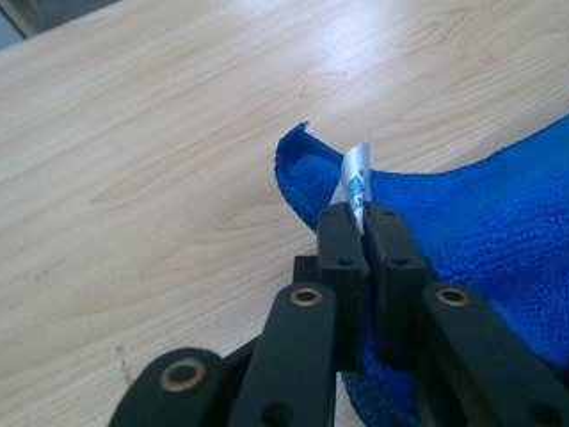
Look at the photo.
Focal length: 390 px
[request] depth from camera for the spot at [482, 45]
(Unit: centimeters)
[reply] approximately 22.0 cm
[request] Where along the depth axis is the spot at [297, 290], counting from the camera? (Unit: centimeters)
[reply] approximately 7.4 cm
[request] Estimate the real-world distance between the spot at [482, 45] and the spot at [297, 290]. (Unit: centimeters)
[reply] approximately 21.9 cm
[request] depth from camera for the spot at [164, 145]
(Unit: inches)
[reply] approximately 8.6 in
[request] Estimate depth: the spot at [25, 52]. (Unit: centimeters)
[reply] approximately 29.3 cm
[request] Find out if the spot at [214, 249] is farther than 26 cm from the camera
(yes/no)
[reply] no
